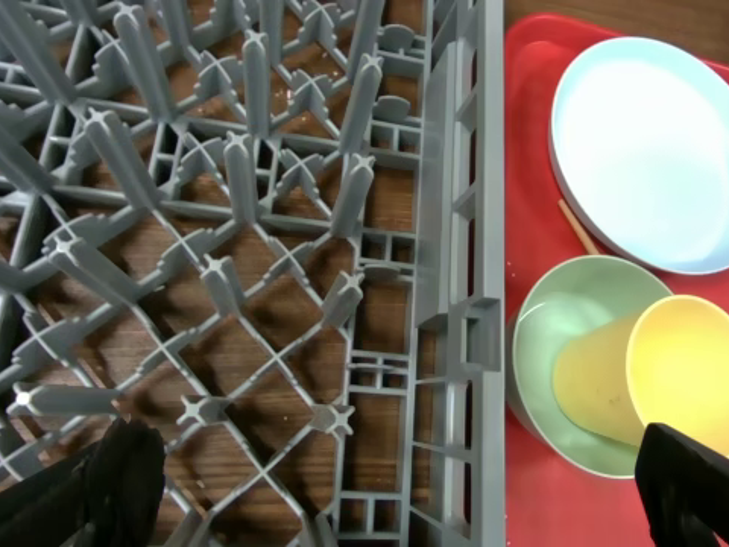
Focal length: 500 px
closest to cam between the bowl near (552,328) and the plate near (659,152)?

bowl

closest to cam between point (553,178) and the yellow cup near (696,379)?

yellow cup near (696,379)

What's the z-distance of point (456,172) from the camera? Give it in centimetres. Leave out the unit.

25.0

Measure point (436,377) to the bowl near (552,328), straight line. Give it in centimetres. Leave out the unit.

9.7

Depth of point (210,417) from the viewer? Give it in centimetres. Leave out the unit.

24.4

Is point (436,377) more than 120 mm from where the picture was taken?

yep

